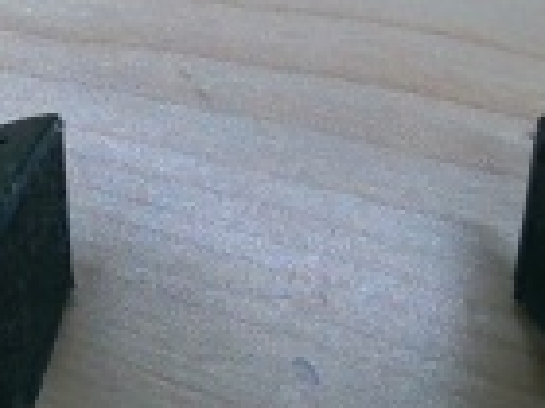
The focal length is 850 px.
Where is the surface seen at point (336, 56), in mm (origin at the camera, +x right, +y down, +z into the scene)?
(10, -22, 128)

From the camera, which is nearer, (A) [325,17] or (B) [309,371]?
(B) [309,371]

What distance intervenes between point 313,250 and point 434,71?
0.114 feet

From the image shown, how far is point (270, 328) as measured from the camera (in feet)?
0.358

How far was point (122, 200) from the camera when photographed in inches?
4.55

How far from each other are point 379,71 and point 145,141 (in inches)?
1.43

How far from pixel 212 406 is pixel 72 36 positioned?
2.34 inches

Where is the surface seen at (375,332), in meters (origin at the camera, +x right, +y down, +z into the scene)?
(0.013, 0.016, 0.110)

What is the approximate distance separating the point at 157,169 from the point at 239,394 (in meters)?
0.033

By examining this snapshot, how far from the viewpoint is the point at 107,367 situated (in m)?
0.106

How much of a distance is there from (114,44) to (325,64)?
3.2cm

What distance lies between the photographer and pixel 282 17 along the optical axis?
0.427 ft

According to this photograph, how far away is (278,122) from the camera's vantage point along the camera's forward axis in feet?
0.401

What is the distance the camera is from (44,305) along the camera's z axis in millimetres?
84

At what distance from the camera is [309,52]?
0.128m

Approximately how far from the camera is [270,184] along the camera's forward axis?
118 mm

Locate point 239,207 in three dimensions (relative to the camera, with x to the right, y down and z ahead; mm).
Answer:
(-5, 0, 116)

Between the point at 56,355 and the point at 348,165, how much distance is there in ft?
0.154

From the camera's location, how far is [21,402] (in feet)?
0.247
